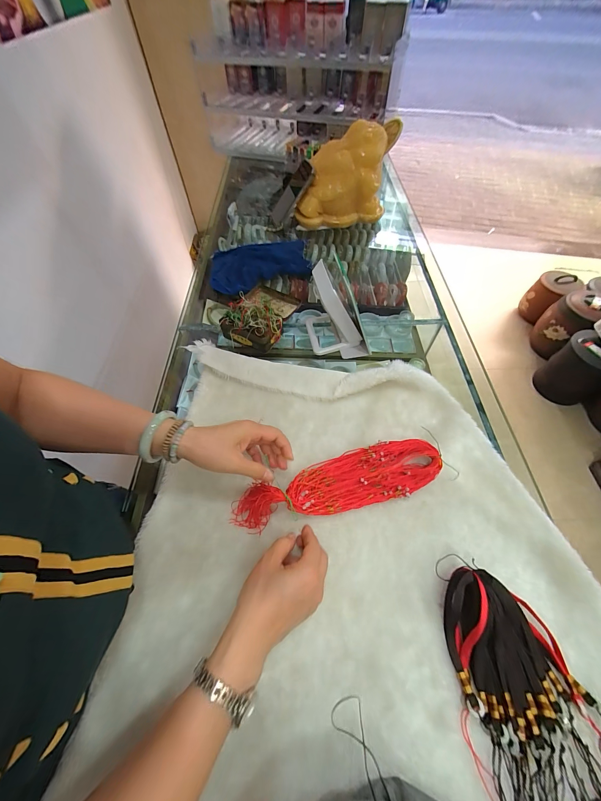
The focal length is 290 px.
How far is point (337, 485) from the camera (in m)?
0.371
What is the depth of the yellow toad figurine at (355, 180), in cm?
74.6
